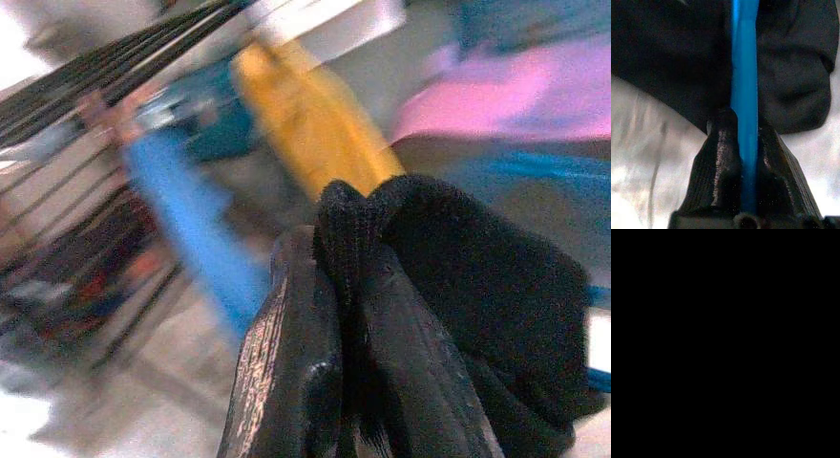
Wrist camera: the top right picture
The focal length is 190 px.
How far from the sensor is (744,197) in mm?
62

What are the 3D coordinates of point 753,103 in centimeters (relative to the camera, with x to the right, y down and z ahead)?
(1.1, -0.4, 7.3)

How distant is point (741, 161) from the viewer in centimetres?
6.3

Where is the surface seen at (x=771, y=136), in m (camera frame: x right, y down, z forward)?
(0.017, 0.008, 0.072)

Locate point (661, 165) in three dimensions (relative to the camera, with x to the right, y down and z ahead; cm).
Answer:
(-33.0, 26.5, 100.2)

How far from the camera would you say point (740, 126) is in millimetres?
68

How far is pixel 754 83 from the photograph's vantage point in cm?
7.9

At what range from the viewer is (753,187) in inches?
2.47

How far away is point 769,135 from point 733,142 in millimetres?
15

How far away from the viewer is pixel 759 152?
65 mm

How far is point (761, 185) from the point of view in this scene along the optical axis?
0.06m

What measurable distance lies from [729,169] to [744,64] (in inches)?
1.89

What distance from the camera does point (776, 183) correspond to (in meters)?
0.06

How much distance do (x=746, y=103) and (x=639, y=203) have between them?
1.11 meters

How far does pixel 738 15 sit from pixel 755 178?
8.1 centimetres

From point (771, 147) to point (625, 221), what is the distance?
1.18 metres

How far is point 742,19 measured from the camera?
100mm
